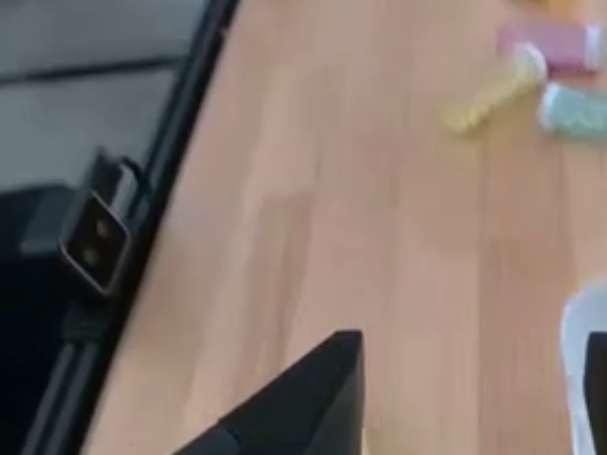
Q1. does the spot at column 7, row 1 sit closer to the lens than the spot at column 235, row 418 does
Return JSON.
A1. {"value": false}

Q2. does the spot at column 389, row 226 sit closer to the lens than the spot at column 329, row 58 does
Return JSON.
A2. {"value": true}

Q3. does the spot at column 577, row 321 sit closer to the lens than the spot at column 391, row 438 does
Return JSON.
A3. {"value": true}

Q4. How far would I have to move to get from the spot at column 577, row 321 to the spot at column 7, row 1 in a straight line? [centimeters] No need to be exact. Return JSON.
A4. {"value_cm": 254}

